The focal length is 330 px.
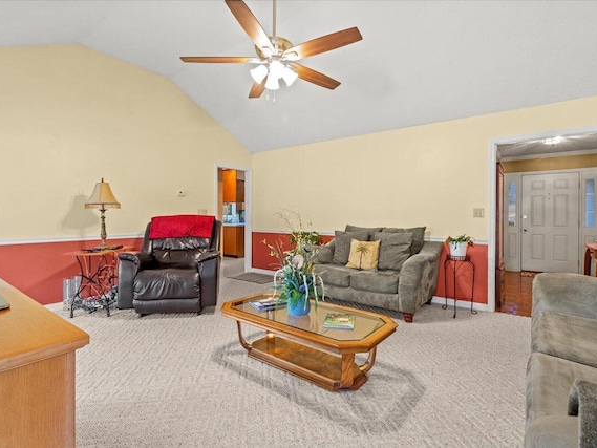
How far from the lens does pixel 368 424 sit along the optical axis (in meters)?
1.75

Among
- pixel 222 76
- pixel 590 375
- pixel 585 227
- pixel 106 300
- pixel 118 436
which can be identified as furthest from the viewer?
pixel 585 227

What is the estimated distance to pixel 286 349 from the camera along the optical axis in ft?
8.21

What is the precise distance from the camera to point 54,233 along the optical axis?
3.89 metres

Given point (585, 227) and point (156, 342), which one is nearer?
point (156, 342)

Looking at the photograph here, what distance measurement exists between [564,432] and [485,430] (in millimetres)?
1069

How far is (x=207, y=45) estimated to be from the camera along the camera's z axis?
3.83 metres

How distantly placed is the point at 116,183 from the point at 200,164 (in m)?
1.34

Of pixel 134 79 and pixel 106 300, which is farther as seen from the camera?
pixel 134 79

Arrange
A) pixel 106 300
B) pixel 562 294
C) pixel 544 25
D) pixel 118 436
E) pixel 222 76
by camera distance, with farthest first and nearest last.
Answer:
pixel 222 76
pixel 106 300
pixel 544 25
pixel 562 294
pixel 118 436

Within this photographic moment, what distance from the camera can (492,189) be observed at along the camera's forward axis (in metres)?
3.79

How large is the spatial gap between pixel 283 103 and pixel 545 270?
5.71 metres

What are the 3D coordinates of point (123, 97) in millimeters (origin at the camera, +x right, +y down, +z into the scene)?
(-2361, -1711, 4438)

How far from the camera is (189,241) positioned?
13.9ft

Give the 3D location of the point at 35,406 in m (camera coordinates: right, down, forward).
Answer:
(-0.55, 0.38, 0.68)

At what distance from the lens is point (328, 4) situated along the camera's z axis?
2.99 m

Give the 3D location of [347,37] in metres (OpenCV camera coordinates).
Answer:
(0.33, -1.26, 2.22)

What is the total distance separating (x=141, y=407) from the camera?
1.90m

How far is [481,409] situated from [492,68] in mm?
3051

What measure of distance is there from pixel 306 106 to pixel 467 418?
4.00 m

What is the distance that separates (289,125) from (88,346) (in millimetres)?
3864

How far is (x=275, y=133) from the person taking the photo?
5.44m
